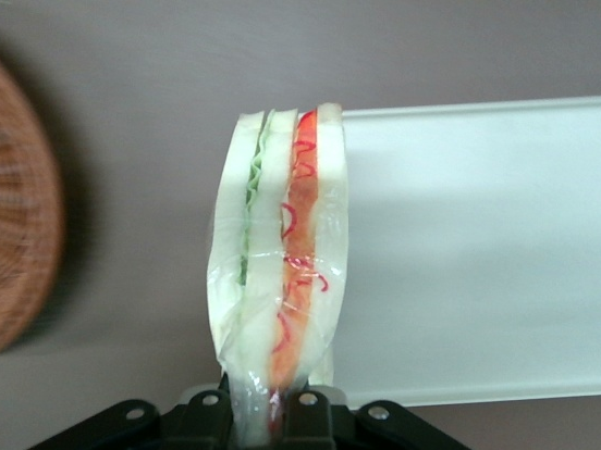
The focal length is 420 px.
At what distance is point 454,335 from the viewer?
1.227 ft

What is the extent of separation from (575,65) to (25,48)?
419 mm

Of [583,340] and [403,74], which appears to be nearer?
[403,74]

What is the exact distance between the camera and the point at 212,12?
31.5 centimetres

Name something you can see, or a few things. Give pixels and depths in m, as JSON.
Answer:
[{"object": "tray", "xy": [518, 248], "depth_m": 0.355}]

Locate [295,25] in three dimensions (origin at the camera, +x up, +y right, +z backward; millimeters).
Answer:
(150, -4, -318)

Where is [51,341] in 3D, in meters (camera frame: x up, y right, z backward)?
(-0.105, -0.223, -0.376)

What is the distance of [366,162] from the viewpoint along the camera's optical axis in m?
0.339

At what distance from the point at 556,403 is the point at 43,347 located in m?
0.478

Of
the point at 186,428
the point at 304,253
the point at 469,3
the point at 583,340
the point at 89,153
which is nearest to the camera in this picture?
the point at 186,428

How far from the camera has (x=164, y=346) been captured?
1.241 feet

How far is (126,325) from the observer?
373 millimetres

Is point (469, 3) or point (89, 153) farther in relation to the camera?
point (89, 153)

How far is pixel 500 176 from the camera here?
34.1 cm

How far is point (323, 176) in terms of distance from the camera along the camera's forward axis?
6.14 inches

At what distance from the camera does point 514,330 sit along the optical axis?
0.373m

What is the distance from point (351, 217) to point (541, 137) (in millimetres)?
164

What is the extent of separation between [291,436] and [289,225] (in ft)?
0.227
